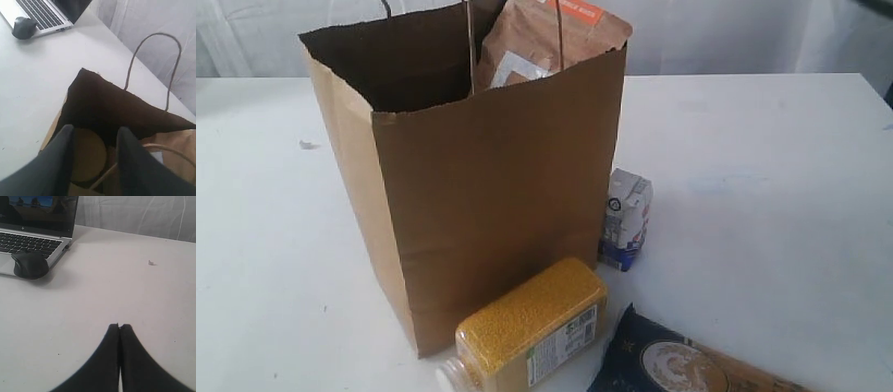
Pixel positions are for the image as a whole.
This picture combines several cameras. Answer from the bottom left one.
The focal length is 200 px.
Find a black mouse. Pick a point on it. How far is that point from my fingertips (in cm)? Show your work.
Where the fingertips would meet: pixel (120, 338), depth ≈ 12.0 cm
Black mouse: pixel (30, 264), depth ≈ 40.8 cm
Forward = object depth − fingertip depth = 40.8 − 12.0 = 28.8 cm
Right of the fingertips ≈ -17.7 cm
Down from the fingertips ≈ -7.2 cm
Total distance = √(forward² + right² + down²) = √(28.8² + (-17.7)² + (-7.2)²) = 34.6 cm
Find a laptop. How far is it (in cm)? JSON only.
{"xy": [26, 235], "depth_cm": 56.3}
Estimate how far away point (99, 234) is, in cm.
65.2
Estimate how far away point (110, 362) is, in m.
0.077
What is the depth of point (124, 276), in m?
0.476
